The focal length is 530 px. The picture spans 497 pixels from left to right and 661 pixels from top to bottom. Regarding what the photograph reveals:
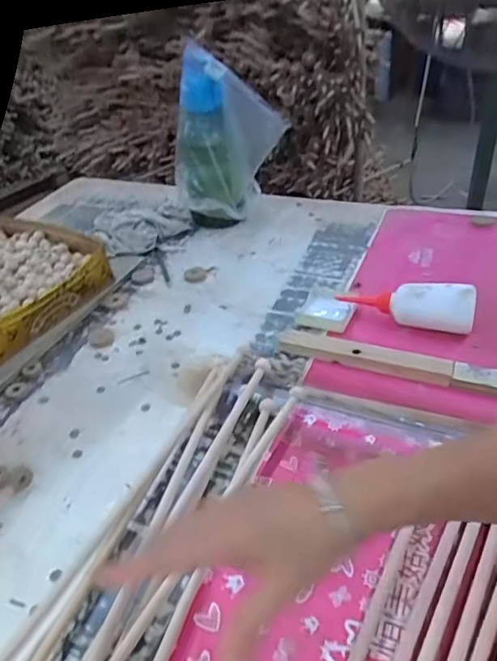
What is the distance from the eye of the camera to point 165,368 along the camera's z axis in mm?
678

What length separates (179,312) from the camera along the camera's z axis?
2.534ft

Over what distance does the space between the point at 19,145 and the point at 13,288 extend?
2.180 meters

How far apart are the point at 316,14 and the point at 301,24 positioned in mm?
69

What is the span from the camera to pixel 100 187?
45.25 inches

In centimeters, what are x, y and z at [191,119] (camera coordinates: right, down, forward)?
(-9.7, -35.7, 89.1)

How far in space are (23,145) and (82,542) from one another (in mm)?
2591

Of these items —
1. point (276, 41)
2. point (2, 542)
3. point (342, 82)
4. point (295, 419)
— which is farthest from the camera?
point (276, 41)

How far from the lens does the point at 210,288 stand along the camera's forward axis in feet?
2.690

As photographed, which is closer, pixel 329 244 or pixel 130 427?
pixel 130 427

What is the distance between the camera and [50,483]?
1.796 ft

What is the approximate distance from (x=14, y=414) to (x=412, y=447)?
1.508 feet

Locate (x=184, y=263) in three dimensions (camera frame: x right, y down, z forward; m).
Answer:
(-0.108, -0.113, 0.882)

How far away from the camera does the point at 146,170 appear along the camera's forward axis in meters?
1.591

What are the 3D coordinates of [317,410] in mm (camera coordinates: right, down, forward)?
(77, 90, 588)

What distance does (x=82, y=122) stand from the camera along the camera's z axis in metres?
1.577

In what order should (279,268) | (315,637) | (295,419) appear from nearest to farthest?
(315,637)
(295,419)
(279,268)

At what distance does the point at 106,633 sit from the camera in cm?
41.2

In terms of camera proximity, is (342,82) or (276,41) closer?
(342,82)

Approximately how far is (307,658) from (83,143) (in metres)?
1.550

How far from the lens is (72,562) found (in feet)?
1.541

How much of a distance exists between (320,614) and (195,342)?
385 mm

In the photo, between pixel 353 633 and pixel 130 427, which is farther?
pixel 130 427
